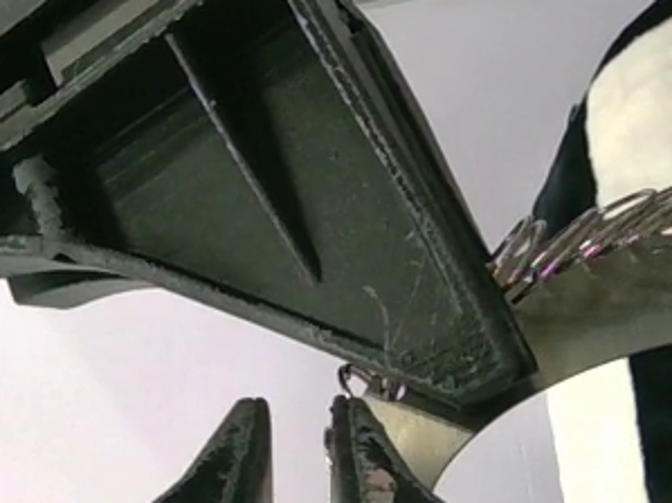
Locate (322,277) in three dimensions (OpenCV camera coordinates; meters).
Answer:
(-0.002, 0.004, 0.164)

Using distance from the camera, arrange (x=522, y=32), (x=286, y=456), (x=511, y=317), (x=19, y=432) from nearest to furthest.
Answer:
1. (x=511, y=317)
2. (x=286, y=456)
3. (x=19, y=432)
4. (x=522, y=32)

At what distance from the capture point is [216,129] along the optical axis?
0.541ft

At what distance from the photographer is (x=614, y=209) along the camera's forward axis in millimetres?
162

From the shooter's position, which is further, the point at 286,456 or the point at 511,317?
the point at 286,456

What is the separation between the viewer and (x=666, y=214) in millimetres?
156

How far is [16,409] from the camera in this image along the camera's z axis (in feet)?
2.96

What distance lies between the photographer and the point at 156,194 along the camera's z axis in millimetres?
177

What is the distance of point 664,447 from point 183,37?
1.437 ft

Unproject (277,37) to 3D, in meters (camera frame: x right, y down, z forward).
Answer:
(-0.010, -0.037, 0.170)

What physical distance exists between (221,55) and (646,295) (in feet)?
0.27

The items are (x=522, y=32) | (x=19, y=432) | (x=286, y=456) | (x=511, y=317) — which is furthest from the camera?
(x=522, y=32)

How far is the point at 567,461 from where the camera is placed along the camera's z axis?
64.8 cm

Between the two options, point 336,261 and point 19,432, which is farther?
point 19,432

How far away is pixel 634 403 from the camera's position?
55.6 cm

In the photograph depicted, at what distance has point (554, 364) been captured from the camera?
0.16m

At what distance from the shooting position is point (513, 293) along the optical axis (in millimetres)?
161

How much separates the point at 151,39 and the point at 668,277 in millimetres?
93

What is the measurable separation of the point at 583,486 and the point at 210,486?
1.785 feet

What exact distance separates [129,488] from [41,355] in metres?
0.17

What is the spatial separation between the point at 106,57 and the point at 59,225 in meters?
0.03

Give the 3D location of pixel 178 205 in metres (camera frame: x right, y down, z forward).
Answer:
(-0.028, -0.008, 0.175)
